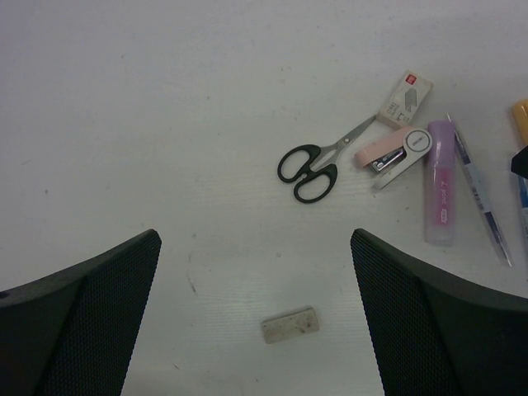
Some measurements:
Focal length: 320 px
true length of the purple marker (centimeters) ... 11.7
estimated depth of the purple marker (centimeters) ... 29.7
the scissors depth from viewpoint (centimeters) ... 32.7
